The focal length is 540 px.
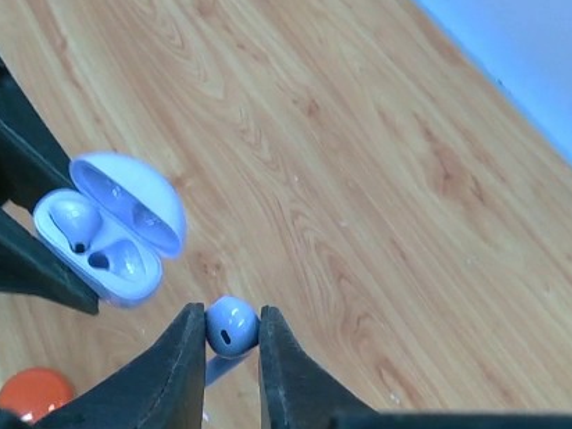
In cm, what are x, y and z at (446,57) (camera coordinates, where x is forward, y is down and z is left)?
(69.5, -19.4, -19.9)

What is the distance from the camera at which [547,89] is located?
0.664 meters

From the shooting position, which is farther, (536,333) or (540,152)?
(540,152)

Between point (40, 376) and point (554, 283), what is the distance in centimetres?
46.5

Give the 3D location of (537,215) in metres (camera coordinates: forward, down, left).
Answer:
(0.576, 0.002, -0.262)

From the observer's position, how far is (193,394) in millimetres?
101

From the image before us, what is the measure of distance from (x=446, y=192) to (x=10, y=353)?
0.430 meters

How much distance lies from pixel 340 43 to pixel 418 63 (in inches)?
3.86

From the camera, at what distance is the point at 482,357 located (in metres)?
0.467

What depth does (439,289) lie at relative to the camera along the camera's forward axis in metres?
0.496

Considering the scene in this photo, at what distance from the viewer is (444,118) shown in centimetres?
62.9

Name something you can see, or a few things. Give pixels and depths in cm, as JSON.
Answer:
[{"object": "pale purple earbud", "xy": [231, 324], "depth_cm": 13.9}]

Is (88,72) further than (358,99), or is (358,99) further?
(358,99)

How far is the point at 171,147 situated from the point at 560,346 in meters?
0.403

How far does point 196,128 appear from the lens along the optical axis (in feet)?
1.771

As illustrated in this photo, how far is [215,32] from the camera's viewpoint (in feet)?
2.056

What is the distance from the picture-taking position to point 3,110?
0.617ft

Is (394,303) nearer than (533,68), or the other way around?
(394,303)
